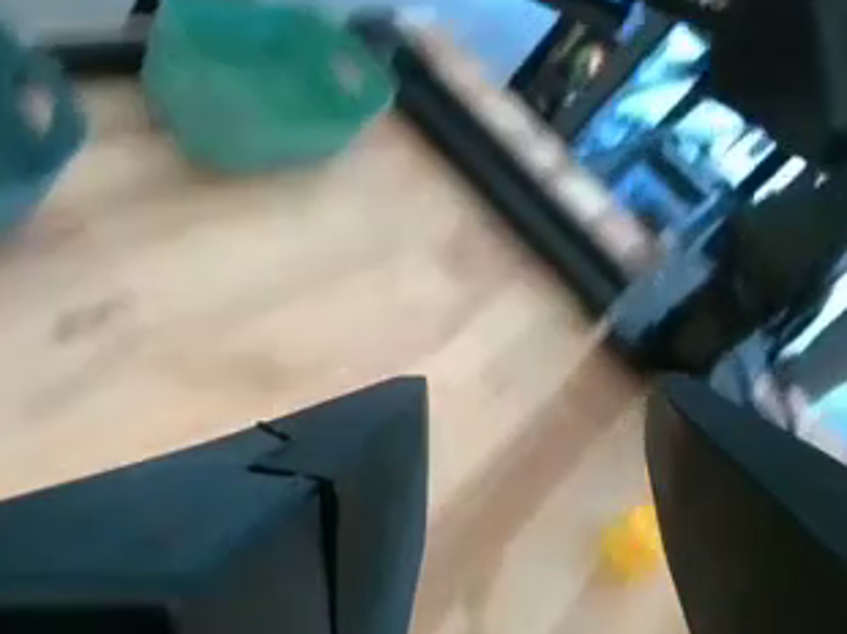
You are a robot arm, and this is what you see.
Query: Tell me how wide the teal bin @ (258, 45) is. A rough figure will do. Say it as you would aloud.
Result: one hundred fifty-seven millimetres
